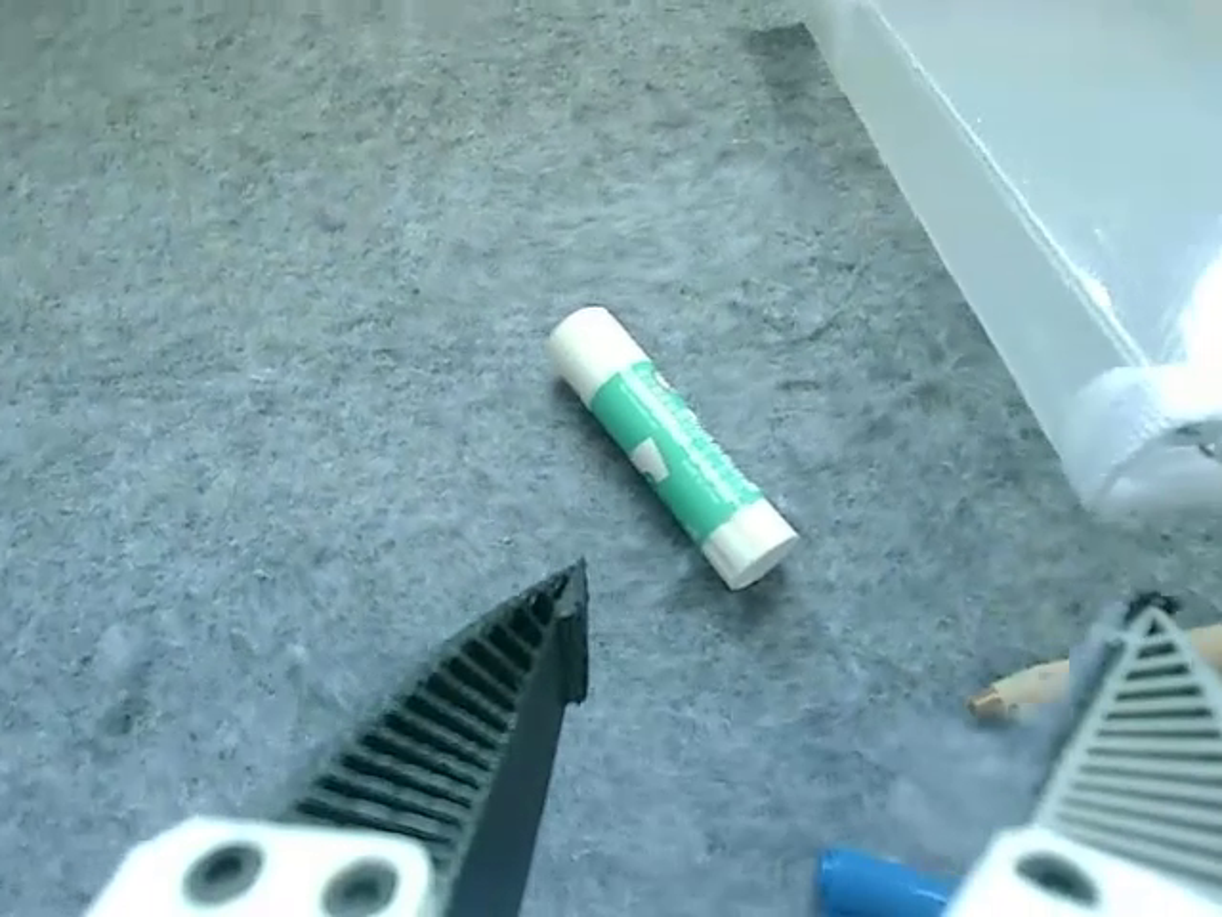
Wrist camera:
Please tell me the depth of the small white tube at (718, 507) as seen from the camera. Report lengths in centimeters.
Approximately 19.8 cm.
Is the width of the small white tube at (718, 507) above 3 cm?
No.
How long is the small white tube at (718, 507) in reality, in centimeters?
Approximately 8.0 cm.
